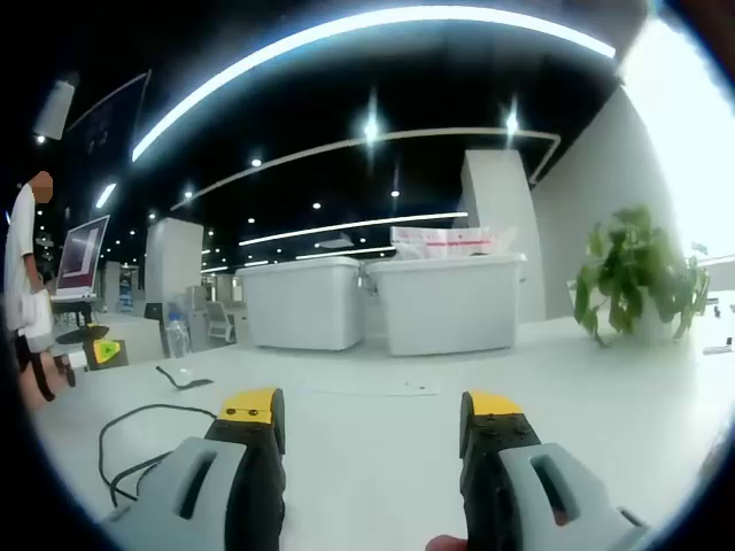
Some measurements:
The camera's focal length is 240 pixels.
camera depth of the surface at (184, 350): 43.5 cm
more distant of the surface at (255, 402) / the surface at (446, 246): the surface at (446, 246)
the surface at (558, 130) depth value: 201.0 cm
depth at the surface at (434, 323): 57.5 cm
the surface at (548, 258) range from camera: 324.1 cm
